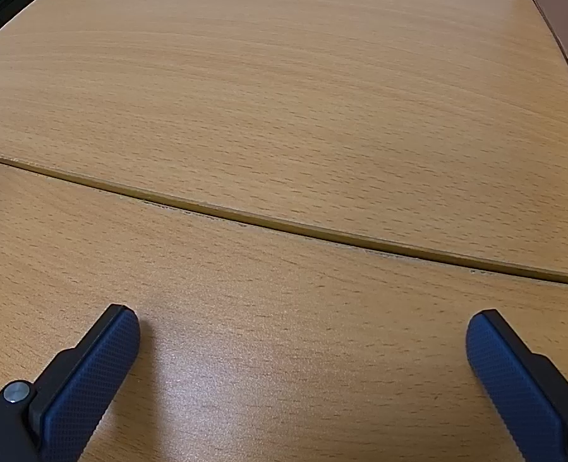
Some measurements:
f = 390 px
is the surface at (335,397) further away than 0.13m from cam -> no
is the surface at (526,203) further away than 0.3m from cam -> no
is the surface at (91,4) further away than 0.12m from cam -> yes
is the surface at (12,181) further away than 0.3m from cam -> no
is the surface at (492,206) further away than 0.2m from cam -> no
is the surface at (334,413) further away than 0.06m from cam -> yes
